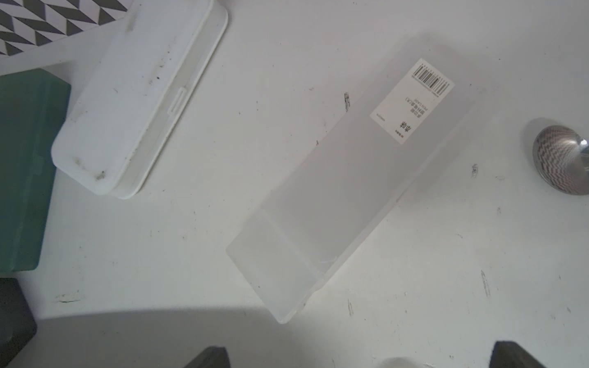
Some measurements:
Question: Is the spot at pixel (175, 262) nearer the camera than the spot at pixel (354, 242), or is it the reverse?
Answer: The spot at pixel (354, 242)

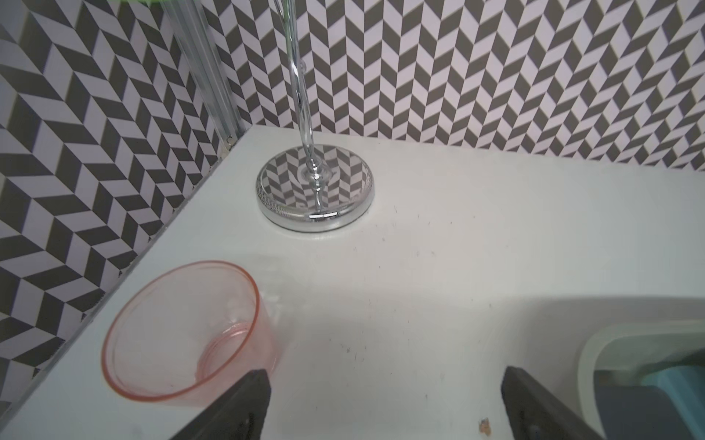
Question: Is the spot at pixel (518, 141) nearer the camera than the spot at pixel (190, 15), or is it the reverse?
Answer: The spot at pixel (190, 15)

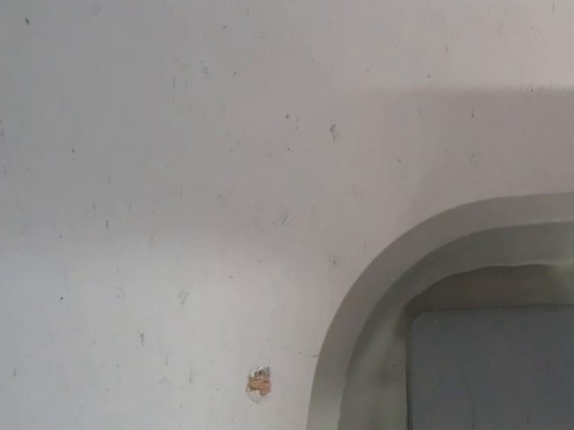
Question: Is the spot at pixel (549, 18) nearer the camera than the spot at pixel (429, 332), or is it the reverse?
Answer: The spot at pixel (429, 332)

